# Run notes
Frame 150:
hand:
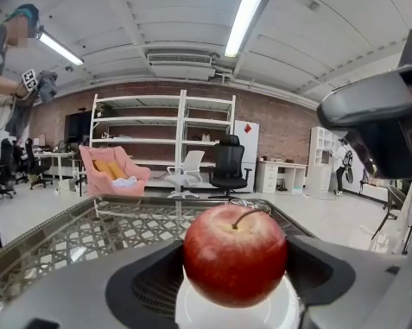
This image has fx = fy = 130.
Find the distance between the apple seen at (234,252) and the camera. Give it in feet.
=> Measured from the camera, the apple seen at (234,252) is 0.2 ft away.
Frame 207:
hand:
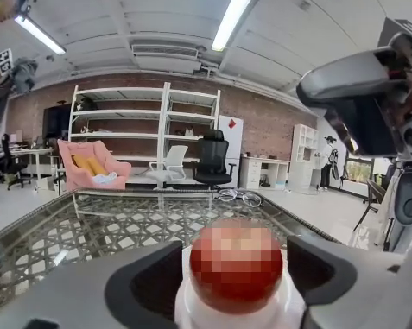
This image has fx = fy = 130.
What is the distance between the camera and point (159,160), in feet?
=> Point (159,160) has a depth from the camera of 6.7 ft.
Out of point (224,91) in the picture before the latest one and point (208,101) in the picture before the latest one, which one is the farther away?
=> Between point (224,91) in the picture before the latest one and point (208,101) in the picture before the latest one, the object deeper in the scene is point (224,91) in the picture before the latest one.
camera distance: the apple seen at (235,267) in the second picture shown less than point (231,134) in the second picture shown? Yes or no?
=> yes
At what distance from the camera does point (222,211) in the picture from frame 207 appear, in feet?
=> Along the camera's viewing axis, point (222,211) in the picture from frame 207 is 0.9 ft out.
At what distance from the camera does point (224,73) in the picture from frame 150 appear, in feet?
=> Relative to the camera, point (224,73) in the picture from frame 150 sits at a depth of 7.4 ft.
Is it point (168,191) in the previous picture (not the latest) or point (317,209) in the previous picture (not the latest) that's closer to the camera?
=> Out of point (168,191) in the previous picture (not the latest) and point (317,209) in the previous picture (not the latest), closest to the camera is point (317,209) in the previous picture (not the latest).
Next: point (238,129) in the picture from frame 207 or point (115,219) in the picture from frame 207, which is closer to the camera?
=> Comparing point (238,129) in the picture from frame 207 and point (115,219) in the picture from frame 207, the smaller distance from the camera belongs to point (115,219) in the picture from frame 207.
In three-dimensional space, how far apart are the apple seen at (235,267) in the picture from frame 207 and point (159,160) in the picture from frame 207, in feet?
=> The apple seen at (235,267) in the picture from frame 207 and point (159,160) in the picture from frame 207 sit about 7.0 ft from each other.
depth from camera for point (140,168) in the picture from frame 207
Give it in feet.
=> From where the picture was taken, point (140,168) in the picture from frame 207 is about 7.9 ft away.
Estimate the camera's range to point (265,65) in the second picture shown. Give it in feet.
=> Point (265,65) in the second picture shown appears at a camera distance of 6.8 ft.
